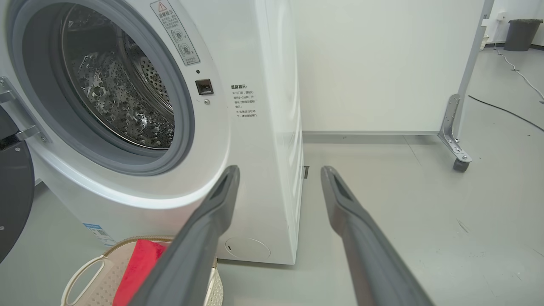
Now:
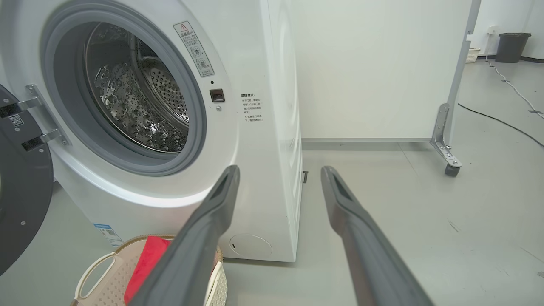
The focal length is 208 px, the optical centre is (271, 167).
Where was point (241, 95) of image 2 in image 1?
[231, 86]
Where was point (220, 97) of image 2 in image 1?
[208, 89]
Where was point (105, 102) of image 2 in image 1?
[91, 94]
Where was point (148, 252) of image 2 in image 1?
[138, 256]
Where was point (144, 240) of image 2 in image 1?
[134, 243]
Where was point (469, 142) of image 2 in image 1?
[478, 135]
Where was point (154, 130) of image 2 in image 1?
[145, 123]
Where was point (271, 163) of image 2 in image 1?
[268, 163]
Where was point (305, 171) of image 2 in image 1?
[306, 166]
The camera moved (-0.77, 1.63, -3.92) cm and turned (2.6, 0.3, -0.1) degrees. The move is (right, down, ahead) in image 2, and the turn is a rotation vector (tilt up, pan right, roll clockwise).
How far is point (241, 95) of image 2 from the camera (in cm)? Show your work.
Match in image 1: (231, 86)
Lens distortion: small
Corrected for the turn = (231, 86) rotated by (-2.6, -0.3, 0.1) degrees = (231, 97)
Shift in x = 231 - 241 = -10 px
Pixels from centre = 231 - 271 = -40 px
Depth = (focal length * move right - pixels from centre * move ahead) / shift = (208 * (-0.77) - (-40) * (-3.92)) / (-10) = (-160.16 - 156.8) / (-10) = -316.96 / (-10) = 31.7 cm
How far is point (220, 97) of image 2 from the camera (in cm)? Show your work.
Match in image 1: (208, 89)
Lens distortion: small
Corrected for the turn = (208, 89) rotated by (-2.6, -0.3, 0.1) degrees = (208, 99)
Shift in x = 208 - 220 = -12 px
Pixels from centre = 208 - 271 = -63 px
Depth = (focal length * move right - pixels from centre * move ahead) / shift = (208 * (-0.77) - (-63) * (-3.92)) / (-12) = (-160.16 - 246.96) / (-12) = -407.12 / (-12) = 33.9 cm
